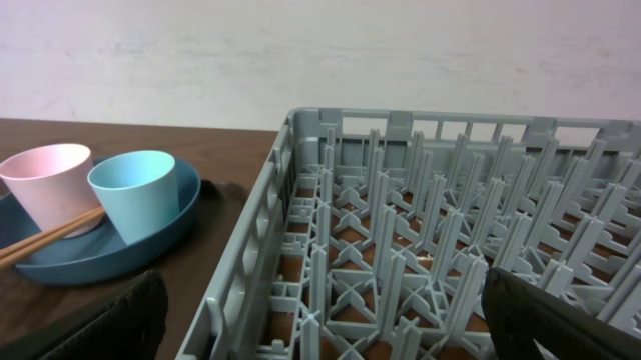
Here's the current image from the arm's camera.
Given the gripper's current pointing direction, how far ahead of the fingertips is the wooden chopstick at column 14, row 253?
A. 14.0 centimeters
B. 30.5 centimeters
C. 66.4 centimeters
A.
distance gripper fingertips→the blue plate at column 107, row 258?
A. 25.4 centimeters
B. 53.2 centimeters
A.
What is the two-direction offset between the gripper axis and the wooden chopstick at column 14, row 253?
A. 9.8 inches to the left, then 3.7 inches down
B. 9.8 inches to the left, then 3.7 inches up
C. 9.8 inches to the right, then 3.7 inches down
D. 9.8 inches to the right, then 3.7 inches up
A.
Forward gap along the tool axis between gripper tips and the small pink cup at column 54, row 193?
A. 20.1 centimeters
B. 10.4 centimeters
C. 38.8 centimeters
A.
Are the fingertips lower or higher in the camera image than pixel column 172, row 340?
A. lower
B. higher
B.
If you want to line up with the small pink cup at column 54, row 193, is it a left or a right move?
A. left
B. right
A.
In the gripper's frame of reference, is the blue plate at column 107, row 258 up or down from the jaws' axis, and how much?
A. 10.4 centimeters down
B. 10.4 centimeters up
A.
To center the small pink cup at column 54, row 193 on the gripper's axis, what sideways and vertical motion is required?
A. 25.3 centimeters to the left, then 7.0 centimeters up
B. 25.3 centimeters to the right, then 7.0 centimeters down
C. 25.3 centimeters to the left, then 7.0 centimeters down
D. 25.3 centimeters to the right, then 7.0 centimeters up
C.
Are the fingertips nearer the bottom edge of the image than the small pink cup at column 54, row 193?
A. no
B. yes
B.
